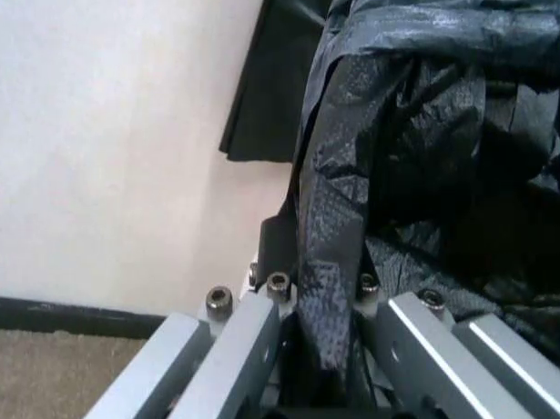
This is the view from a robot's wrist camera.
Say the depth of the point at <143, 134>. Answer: 33.4 centimetres
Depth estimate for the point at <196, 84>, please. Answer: 31.5 centimetres
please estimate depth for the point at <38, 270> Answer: 40.6 centimetres
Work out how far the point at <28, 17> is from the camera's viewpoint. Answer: 25.9 centimetres
